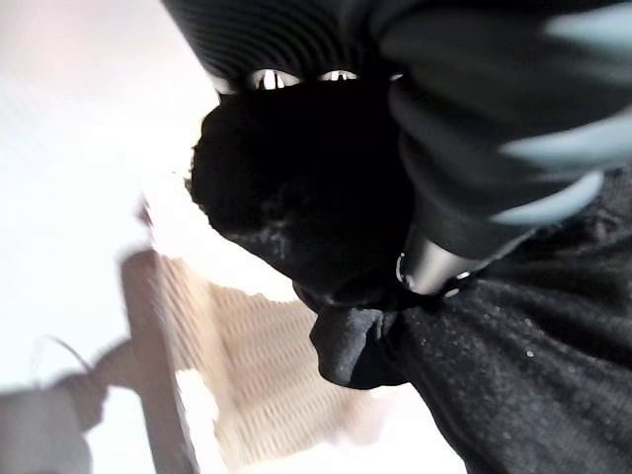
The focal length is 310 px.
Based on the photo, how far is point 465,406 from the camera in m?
0.086

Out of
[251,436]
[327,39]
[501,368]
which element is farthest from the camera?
[251,436]

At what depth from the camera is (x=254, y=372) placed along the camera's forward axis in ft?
0.943

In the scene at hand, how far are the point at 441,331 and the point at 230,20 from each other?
9.6 centimetres

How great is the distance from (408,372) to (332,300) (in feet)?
0.123

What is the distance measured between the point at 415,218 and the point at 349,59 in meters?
0.039

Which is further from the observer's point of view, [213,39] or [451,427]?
[451,427]

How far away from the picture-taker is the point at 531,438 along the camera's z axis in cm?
7.7

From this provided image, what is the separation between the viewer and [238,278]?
0.296 metres

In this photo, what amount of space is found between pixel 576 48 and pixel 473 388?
80mm

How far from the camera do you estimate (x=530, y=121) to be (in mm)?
45

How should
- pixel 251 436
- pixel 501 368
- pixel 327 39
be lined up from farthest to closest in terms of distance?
pixel 251 436 → pixel 501 368 → pixel 327 39

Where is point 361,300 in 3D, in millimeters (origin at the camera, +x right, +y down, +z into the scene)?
(12, 14, 95)

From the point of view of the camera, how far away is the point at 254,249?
0.081 metres

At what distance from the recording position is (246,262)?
302 millimetres

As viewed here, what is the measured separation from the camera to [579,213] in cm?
7.9

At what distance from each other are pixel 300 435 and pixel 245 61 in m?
0.305

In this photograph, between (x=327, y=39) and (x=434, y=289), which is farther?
(x=434, y=289)

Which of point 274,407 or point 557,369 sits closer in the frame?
point 557,369

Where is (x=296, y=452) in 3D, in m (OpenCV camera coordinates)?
(-0.024, 0.181, 0.284)

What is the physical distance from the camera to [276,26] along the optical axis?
0.061 metres

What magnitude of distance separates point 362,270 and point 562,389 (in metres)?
0.056

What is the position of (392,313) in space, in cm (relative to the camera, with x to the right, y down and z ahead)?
(2.3, 2.0, 10.4)
